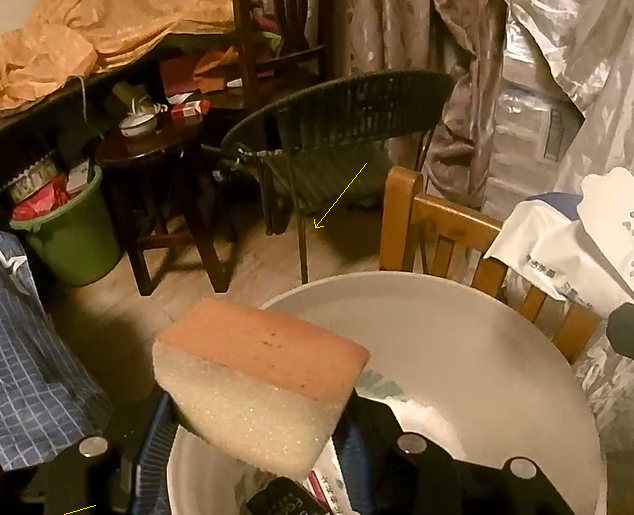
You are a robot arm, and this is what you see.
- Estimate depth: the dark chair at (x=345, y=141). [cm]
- around 67.8 cm
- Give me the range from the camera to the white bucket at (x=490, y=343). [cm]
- around 25.8 cm
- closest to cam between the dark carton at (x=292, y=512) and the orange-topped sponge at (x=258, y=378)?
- the orange-topped sponge
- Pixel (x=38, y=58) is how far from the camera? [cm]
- around 91.9 cm
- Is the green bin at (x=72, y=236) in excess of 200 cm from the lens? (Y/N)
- N
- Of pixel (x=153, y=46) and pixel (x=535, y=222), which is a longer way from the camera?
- pixel (x=153, y=46)
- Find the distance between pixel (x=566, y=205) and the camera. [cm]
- around 17.9 cm
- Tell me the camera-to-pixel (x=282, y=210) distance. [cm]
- around 126.0 cm
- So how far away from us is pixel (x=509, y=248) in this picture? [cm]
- around 17.2 cm
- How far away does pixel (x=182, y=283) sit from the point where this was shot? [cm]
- around 110.3 cm
